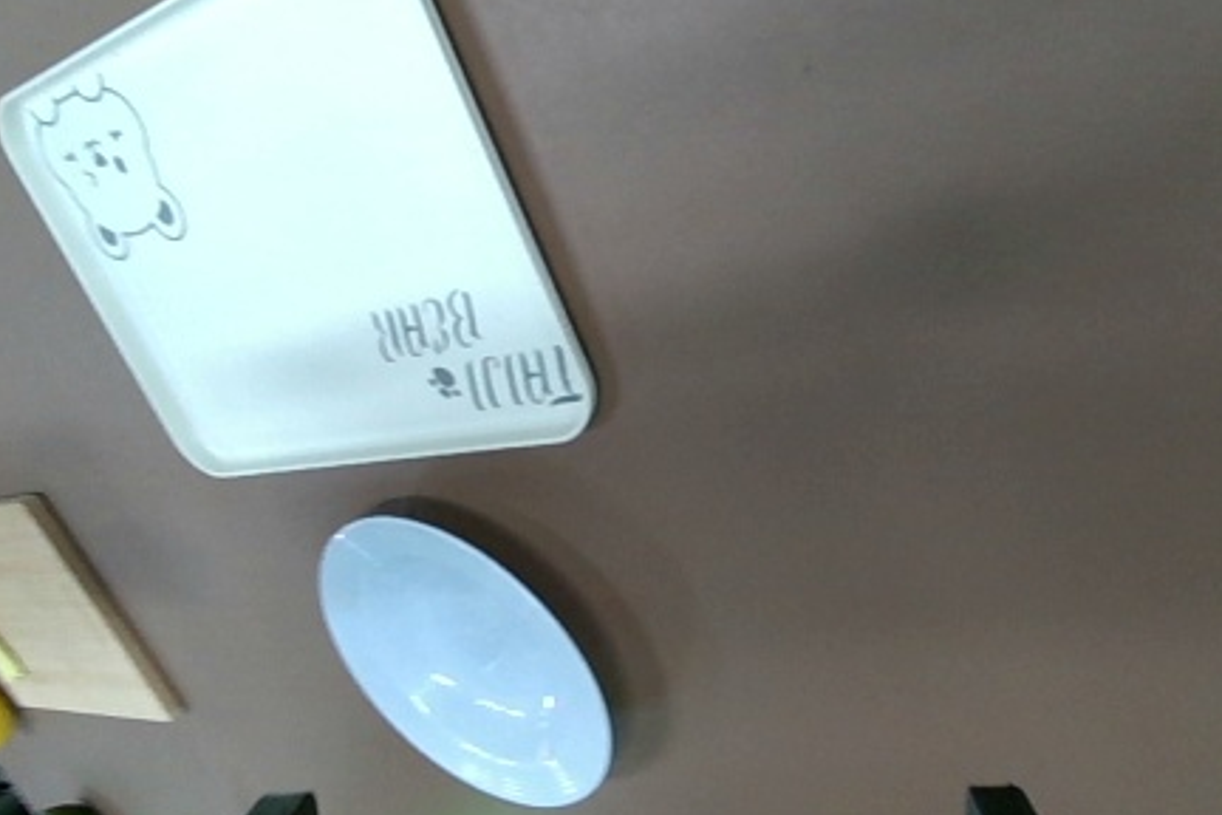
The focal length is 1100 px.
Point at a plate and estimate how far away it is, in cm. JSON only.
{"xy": [451, 649], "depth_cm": 69.5}
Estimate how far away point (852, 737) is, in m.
0.57
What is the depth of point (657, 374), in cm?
51.5
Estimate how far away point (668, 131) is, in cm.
44.7
